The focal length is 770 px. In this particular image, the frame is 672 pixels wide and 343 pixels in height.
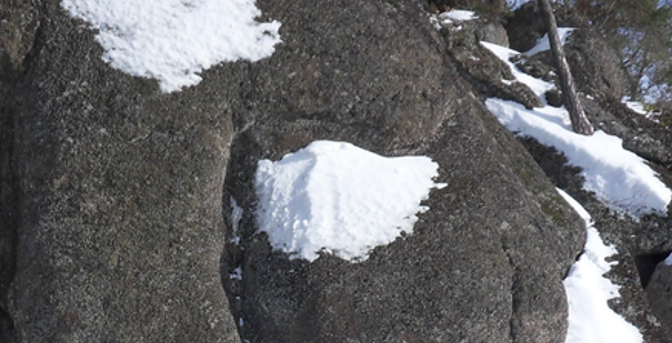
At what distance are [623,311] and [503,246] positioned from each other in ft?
5.73

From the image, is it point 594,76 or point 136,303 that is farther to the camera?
point 594,76

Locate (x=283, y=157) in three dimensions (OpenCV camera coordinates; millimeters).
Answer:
(-330, -92, 4970)

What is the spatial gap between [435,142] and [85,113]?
2.24 meters

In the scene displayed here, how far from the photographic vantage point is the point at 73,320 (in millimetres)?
4517

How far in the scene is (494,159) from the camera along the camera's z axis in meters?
5.34

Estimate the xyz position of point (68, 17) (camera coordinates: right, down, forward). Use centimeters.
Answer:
(-167, -96, 488)

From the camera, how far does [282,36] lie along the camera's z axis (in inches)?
196

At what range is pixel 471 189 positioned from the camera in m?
5.07

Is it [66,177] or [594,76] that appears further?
[594,76]

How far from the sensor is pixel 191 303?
4.60 metres

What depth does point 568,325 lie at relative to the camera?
546cm

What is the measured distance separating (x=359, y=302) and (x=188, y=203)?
1.18 metres

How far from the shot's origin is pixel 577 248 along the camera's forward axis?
20.5 ft

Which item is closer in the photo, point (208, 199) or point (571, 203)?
point (208, 199)

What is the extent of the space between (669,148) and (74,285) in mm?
6697

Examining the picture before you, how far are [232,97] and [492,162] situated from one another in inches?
71.9

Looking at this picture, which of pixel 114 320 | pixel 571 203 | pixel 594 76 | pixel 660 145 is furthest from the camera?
pixel 594 76

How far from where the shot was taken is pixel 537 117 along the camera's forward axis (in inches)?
331

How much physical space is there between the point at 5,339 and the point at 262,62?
2.38m

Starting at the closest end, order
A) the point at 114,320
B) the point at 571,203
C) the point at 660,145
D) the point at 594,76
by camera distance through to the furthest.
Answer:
the point at 114,320 < the point at 571,203 < the point at 660,145 < the point at 594,76

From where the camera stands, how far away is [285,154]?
4976 millimetres

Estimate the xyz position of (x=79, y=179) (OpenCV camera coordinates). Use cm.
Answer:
(-150, 4, 465)
